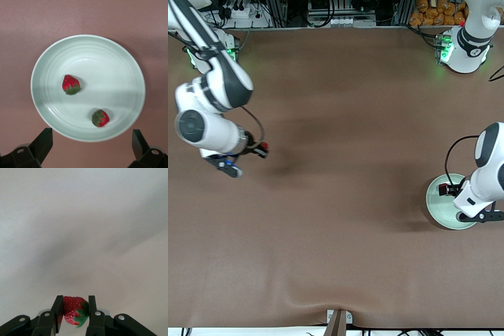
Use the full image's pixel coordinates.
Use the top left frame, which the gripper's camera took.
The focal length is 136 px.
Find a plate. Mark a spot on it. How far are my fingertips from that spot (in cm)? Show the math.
Where the fingertips would meet: at (92, 136), depth ≈ 16.4 cm
Plate: at (128, 63), depth ≈ 22.3 cm
Forward = object depth − fingertip depth = 22.3 − 16.4 = 5.9 cm
Right of the fingertips ≈ 5.5 cm
Down from the fingertips ≈ -9.9 cm
Distance = √(forward² + right² + down²) = √(5.9² + 5.5² + (-9.9)²) = 12.8 cm
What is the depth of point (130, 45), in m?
0.231
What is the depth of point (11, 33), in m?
0.234
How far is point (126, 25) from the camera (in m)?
0.220
